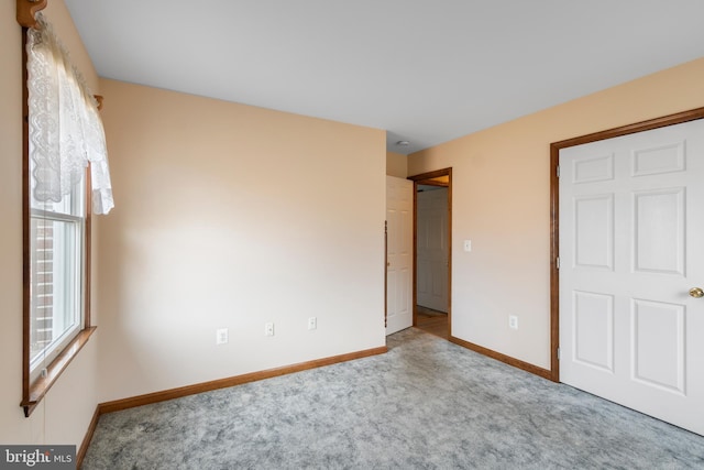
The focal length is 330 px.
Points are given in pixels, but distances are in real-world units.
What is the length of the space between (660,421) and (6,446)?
11.3ft

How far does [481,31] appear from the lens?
5.84ft

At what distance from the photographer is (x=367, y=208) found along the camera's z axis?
3418 millimetres

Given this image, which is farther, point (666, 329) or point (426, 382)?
point (426, 382)

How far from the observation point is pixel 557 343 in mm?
2781

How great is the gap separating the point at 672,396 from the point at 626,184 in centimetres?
146

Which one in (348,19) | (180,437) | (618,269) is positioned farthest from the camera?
(618,269)

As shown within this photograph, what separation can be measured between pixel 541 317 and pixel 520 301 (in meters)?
0.23

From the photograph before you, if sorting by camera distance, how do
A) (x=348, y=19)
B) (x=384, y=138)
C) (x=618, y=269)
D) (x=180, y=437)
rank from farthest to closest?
1. (x=384, y=138)
2. (x=618, y=269)
3. (x=180, y=437)
4. (x=348, y=19)

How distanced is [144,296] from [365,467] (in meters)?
1.91

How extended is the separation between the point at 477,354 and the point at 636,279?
5.27 feet

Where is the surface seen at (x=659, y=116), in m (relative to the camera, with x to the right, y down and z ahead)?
(2.09, -0.81, 2.22)

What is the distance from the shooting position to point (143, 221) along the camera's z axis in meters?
2.41

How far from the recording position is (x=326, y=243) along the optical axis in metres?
3.17

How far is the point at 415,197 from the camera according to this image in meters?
4.36

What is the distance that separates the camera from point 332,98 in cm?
267

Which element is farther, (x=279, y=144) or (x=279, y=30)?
(x=279, y=144)

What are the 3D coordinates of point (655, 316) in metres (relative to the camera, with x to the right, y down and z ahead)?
(2.09, 0.56, 2.25)

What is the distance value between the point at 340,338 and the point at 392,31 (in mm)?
2621

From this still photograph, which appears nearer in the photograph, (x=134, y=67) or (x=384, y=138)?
(x=134, y=67)

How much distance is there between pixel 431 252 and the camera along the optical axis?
5.44 metres

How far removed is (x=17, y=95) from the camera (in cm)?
112

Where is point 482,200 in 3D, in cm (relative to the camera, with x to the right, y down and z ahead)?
(139, -36, 348)
